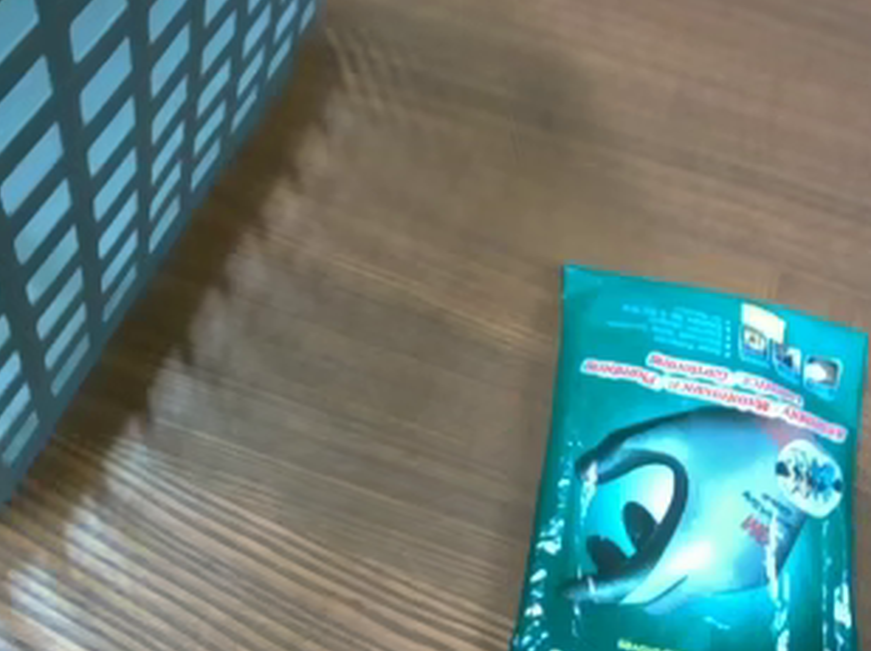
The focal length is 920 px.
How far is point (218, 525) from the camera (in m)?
0.373
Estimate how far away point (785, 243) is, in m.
0.457
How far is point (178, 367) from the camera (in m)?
0.403
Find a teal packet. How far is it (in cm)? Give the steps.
Position in the image: (686, 593)
Edge pixels: (526, 587), (855, 638)
Span in the image = √((855 - 526)² + (638 - 587)²) = 333 px
True span ≈ 12.8 cm
Distance from the camera = focal length · true span / span in the image = 920 · 12.8 / 333 = 35.4 cm
